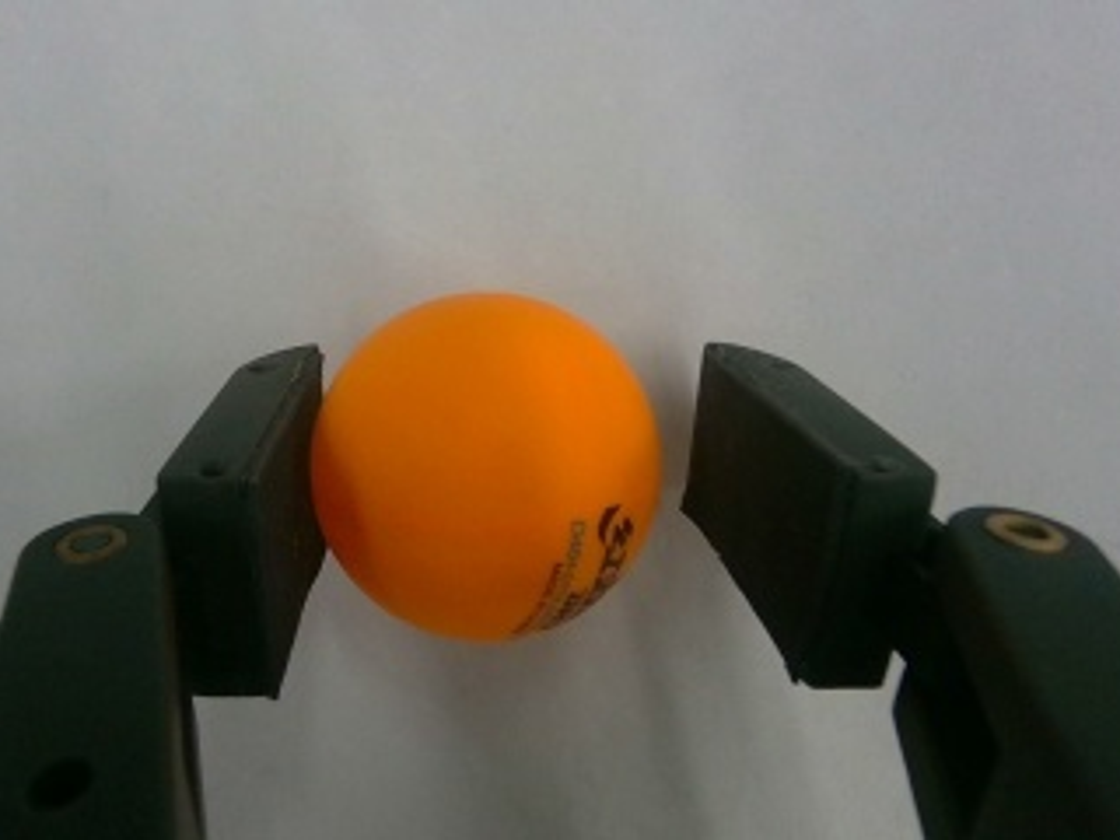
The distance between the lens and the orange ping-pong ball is 7.4 cm.
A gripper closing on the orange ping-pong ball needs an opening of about 3.7 cm.
